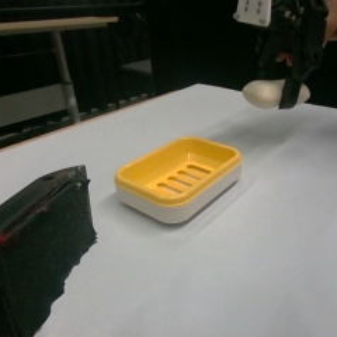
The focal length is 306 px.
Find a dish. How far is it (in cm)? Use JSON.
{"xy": [178, 176], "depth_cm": 36.1}
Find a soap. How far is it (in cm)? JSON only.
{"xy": [271, 93], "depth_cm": 38.1}
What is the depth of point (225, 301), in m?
0.223
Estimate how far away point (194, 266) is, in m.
0.253
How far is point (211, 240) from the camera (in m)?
0.279
